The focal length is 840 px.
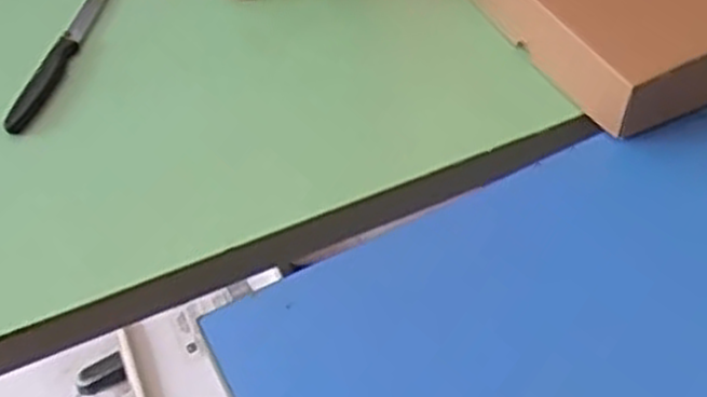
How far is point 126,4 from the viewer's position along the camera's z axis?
0.719m

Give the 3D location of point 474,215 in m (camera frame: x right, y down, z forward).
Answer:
(0.083, 0.011, 0.582)

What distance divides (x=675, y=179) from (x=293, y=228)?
0.280 meters

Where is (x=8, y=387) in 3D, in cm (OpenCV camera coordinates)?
(-47.8, 26.0, 120.8)

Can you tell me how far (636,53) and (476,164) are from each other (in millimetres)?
198

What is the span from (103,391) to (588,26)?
930mm

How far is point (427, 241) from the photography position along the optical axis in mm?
570

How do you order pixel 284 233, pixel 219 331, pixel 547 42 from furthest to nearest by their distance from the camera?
1. pixel 547 42
2. pixel 284 233
3. pixel 219 331

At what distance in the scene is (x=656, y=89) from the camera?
0.581m

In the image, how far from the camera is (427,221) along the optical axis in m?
0.574

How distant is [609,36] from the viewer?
27.11 inches

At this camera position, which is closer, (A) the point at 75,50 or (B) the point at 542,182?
(B) the point at 542,182

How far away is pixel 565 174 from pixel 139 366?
1.714ft

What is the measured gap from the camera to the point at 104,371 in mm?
1280

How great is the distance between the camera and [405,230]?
567mm

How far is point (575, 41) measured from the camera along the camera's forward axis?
67.4cm

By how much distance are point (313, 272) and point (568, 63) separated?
0.285m

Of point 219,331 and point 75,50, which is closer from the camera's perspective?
point 219,331

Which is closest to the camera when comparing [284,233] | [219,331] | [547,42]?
[219,331]

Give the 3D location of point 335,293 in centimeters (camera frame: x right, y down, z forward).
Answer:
(-1.1, 6.0, 54.4)

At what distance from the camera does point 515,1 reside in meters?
0.678

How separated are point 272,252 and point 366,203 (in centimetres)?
7.3

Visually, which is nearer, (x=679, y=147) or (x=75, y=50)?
(x=679, y=147)
